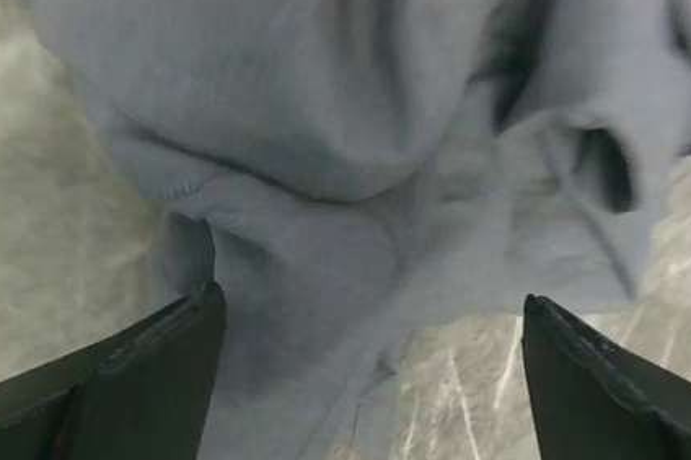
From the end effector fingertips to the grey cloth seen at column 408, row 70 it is 0.060 meters.
